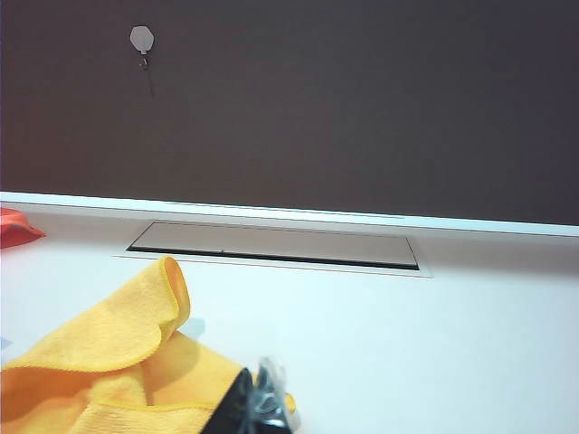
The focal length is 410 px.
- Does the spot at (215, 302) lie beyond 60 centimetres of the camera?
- No.
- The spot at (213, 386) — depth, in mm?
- Around 305 millimetres.
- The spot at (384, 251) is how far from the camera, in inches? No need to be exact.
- Close to 22 inches.
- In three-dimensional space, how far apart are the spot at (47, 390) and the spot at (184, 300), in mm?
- Straight line: 108 millimetres.
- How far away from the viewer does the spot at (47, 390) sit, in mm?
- Somewhere near 287 millimetres.
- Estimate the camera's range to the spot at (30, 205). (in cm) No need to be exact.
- 65 centimetres, roughly.
